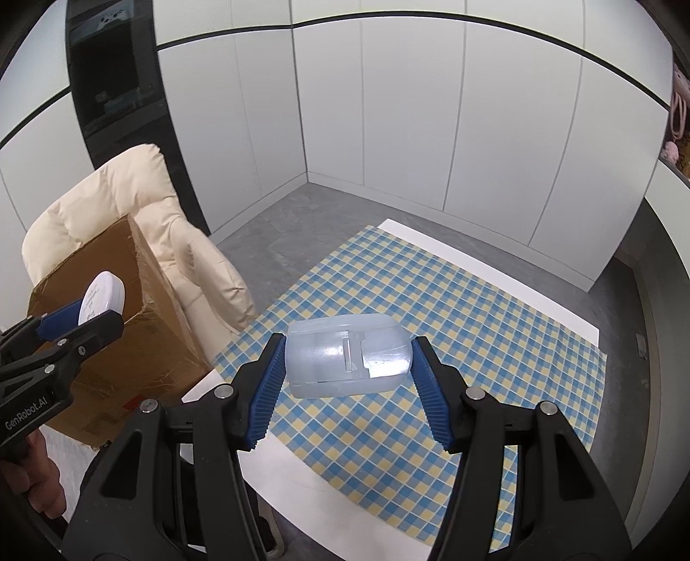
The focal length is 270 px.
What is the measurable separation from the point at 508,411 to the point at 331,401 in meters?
0.292

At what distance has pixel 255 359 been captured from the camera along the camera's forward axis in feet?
1.183

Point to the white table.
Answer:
[328, 501]

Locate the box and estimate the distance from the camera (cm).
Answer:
(147,360), 24.7 cm

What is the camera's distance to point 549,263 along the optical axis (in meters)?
1.021

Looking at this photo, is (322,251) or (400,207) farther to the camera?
(400,207)

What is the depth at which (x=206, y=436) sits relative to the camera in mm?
53

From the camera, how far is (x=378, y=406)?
1.025ft

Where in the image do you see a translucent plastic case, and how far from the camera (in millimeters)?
(347, 356), 111 millimeters

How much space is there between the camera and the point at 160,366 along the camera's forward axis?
26.8 centimetres

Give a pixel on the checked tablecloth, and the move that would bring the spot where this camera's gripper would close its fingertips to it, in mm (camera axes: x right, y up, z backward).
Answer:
(475,328), offset (205, -54, -254)

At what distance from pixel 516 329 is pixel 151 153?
2.889 ft

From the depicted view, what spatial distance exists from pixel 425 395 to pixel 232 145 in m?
1.329

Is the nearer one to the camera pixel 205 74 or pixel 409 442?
pixel 409 442

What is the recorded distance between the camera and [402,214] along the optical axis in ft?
4.513

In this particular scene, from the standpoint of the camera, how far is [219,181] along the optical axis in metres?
1.125

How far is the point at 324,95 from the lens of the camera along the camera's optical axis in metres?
1.172

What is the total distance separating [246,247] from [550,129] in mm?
1464

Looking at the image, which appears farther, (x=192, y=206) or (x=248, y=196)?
(x=248, y=196)

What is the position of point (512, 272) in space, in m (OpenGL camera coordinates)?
(0.777, -0.004, -1.066)

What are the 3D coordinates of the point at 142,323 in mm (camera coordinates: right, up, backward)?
(-223, -56, -223)
